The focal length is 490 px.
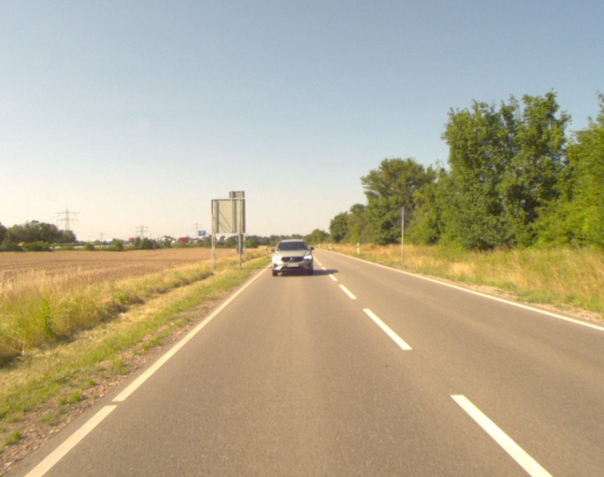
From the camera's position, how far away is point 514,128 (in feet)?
74.2

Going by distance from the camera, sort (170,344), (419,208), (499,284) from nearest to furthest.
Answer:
(170,344) < (499,284) < (419,208)

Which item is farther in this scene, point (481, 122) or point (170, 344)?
point (481, 122)

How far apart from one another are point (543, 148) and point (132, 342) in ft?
65.9

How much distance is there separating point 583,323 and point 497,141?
54.8ft

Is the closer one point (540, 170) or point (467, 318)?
point (467, 318)

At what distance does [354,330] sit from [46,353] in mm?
5402

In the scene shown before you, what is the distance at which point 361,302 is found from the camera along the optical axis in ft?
41.9

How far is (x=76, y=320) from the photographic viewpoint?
1017 centimetres

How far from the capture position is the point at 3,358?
7580 millimetres

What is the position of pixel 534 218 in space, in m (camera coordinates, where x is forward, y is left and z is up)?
(21.78, -10.23, 0.87)

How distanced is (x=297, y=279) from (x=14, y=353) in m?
13.6

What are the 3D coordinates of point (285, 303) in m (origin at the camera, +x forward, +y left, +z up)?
(12.91, 0.46, -1.73)

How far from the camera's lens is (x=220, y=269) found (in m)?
28.9

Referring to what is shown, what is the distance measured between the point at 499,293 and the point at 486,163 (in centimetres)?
953

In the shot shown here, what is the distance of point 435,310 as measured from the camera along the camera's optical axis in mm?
11027

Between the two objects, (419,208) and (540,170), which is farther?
(419,208)

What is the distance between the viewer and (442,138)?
22.6 metres

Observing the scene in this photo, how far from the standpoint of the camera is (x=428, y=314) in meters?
10.4

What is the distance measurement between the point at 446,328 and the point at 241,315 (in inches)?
183

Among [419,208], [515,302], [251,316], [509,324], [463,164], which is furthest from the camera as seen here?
[419,208]

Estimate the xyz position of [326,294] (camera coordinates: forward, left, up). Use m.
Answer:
(14.70, -0.72, -1.70)

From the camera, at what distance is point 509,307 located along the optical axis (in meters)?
11.1
